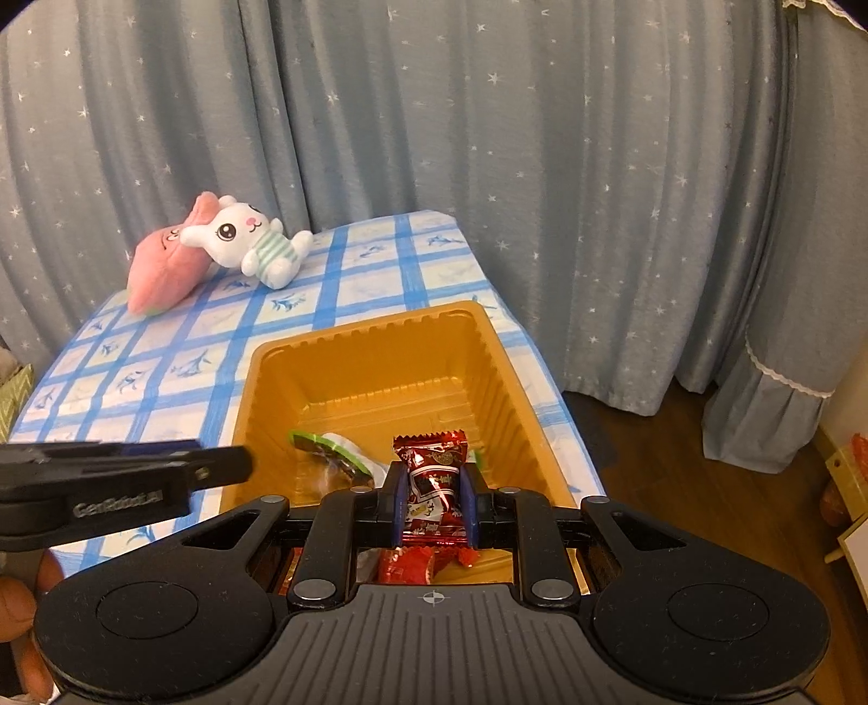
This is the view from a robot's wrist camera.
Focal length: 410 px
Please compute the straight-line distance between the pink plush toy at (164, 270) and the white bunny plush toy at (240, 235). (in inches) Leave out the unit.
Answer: 6.0
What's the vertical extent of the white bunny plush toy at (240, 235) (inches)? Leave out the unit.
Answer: 5.0
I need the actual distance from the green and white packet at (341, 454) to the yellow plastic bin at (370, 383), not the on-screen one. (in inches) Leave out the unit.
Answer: 3.9
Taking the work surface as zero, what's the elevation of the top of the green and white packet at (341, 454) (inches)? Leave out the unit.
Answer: 1.2
